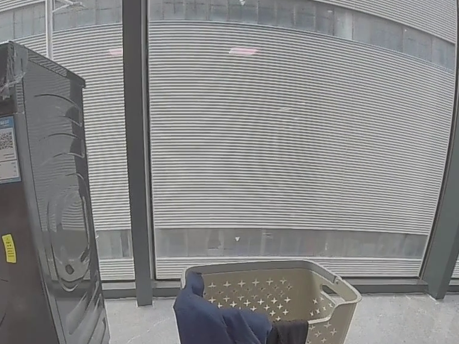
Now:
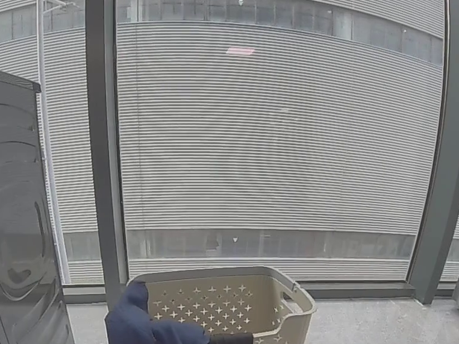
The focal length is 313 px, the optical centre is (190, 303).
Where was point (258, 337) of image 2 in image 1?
[311, 324]
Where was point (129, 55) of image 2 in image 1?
[161, 55]
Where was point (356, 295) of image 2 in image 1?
[373, 290]
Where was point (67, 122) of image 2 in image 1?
[98, 119]
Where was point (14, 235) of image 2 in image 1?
[67, 227]
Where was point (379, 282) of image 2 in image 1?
[394, 278]
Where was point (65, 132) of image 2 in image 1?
[96, 128]
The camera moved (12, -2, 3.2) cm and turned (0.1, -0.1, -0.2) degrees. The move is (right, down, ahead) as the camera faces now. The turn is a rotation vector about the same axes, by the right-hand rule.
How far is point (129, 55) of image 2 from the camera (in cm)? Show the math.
Match in image 1: (161, 55)
Lens distortion: too large to triangulate
Depth by eye ≈ 96.0 cm
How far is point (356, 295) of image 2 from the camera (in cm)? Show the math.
Match in image 1: (373, 290)
Lens distortion: too large to triangulate
Depth by eye ≈ 140.5 cm
